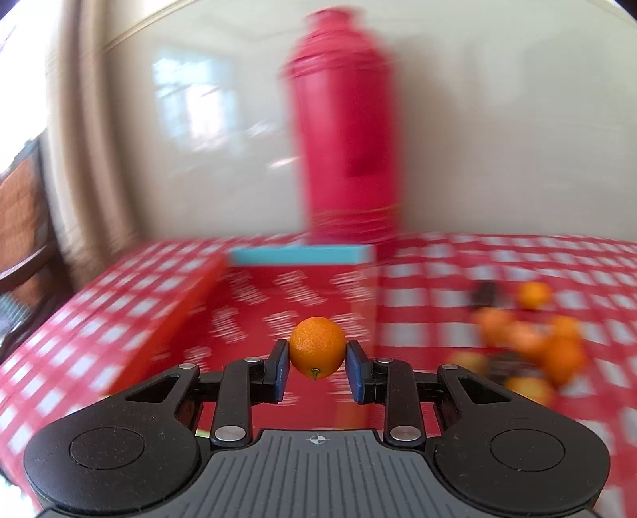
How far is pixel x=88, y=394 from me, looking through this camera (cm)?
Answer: It's about 21.2 centimeters away.
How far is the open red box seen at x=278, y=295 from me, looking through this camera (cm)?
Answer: It's about 35.5 centimeters away.
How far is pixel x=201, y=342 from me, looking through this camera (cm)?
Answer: It's about 28.4 centimeters away.
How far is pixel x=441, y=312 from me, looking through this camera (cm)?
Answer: It's about 29.3 centimeters away.
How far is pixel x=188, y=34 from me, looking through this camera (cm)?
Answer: It's about 43.9 centimeters away.
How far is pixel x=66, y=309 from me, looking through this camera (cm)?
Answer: It's about 36.8 centimeters away.
